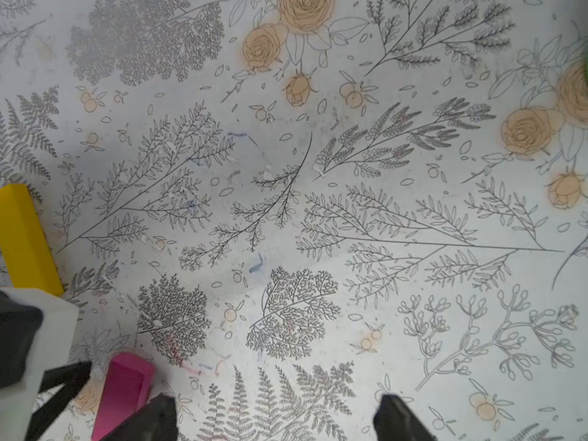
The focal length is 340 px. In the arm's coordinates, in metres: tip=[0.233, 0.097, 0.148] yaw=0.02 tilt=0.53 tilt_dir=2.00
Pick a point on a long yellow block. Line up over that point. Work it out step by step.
Long yellow block: at (18, 232)
Where the gripper would land: (325, 305)
Gap right in the image ~ -0.235 m
Gap up in the image ~ 0.044 m
Image right, in the arm's axes = (cos(yaw), sin(yaw)) = (cos(0.02), sin(0.02)) = (1.000, 0.020)
Image up, in the arm's axes = (-sin(yaw), cos(yaw)) = (-0.020, 1.000)
Move = gap right * image right + gap up * image up = -0.235 * (1.000, 0.020) + 0.044 * (-0.020, 1.000) = (-0.236, 0.039) m
Target = tip + move = (0.233, 0.097) + (-0.236, 0.039) = (-0.003, 0.136) m
Distance to move = sqrt((-0.236)**2 + 0.039**2) = 0.239 m
Lined up already (within 0.02 m)? 0.239 >= 0.02, so no
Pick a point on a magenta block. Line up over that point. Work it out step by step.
Magenta block: at (126, 390)
Where the gripper would land: (325, 305)
Gap right in the image ~ -0.144 m
Gap up in the image ~ -0.063 m
Image right, in the arm's axes = (cos(yaw), sin(yaw)) = (cos(0.02), sin(0.02)) = (1.000, 0.020)
Image up, in the arm's axes = (-sin(yaw), cos(yaw)) = (-0.020, 1.000)
Move = gap right * image right + gap up * image up = -0.144 * (1.000, 0.020) + (-0.063) * (-0.020, 1.000) = (-0.143, -0.066) m
Target = tip + move = (0.233, 0.097) + (-0.143, -0.066) = (0.090, 0.031) m
Distance to move = sqrt((-0.143)**2 + (-0.066)**2) = 0.157 m
Lined up already (within 0.02 m)? 0.157 >= 0.02, so no
